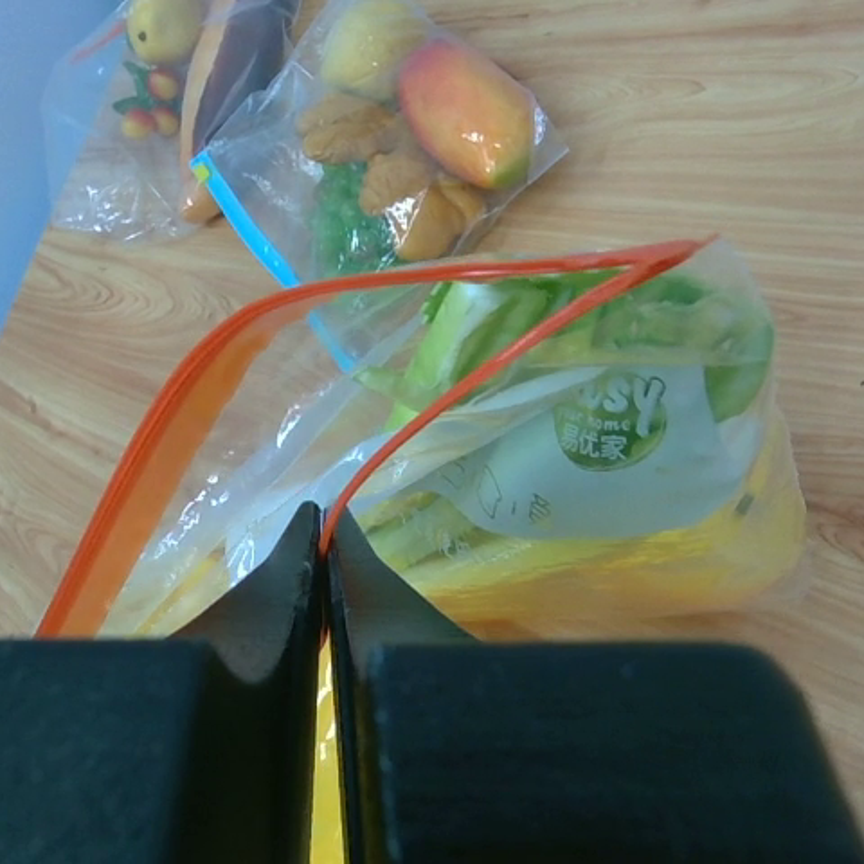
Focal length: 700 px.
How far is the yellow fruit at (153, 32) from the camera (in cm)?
57.0
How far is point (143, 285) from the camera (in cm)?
56.8
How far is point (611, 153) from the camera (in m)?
0.36
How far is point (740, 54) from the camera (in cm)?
33.8
